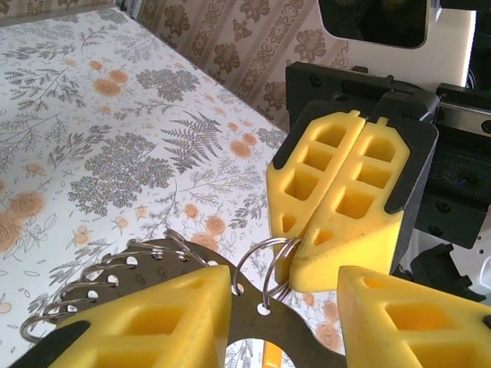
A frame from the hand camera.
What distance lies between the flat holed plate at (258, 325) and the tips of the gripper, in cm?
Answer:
1.7 centimeters
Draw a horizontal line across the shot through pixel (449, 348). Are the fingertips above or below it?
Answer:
above
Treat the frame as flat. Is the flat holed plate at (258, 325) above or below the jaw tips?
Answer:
below
